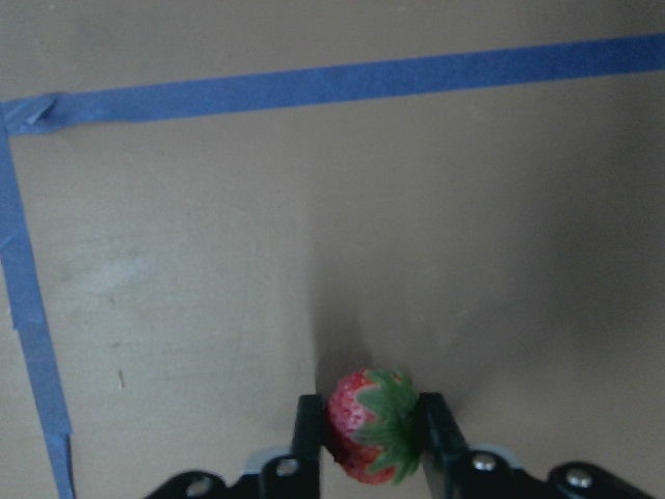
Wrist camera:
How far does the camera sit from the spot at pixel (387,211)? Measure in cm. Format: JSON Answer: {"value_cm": 14.7}
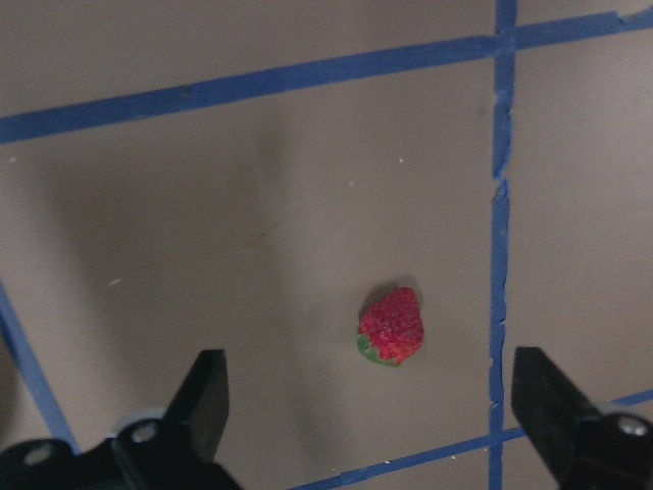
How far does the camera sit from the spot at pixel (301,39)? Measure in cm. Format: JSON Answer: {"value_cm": 19.3}
